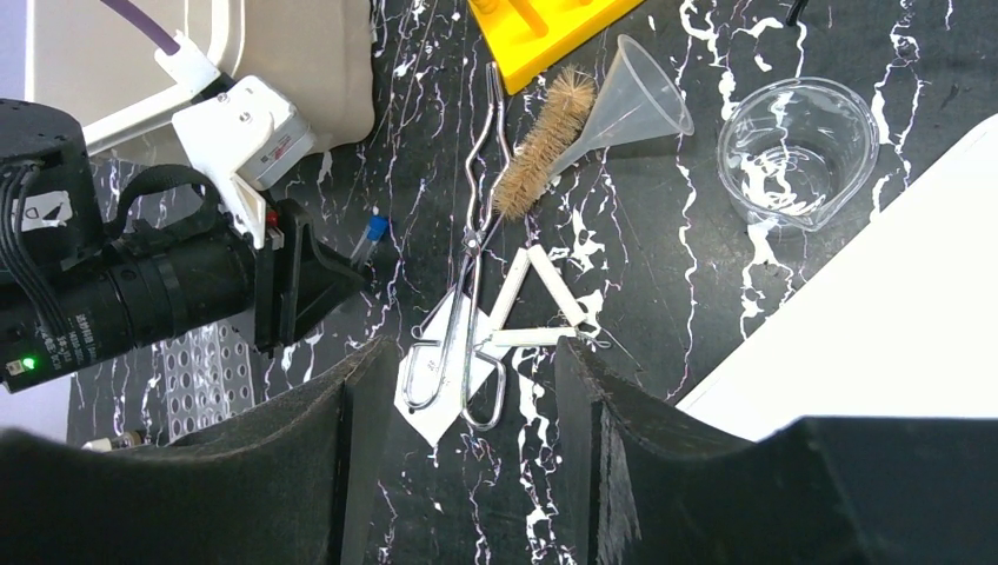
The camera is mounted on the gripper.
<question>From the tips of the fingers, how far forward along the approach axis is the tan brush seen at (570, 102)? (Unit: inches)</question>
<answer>7</answer>
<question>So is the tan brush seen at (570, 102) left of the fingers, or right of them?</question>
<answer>right</answer>
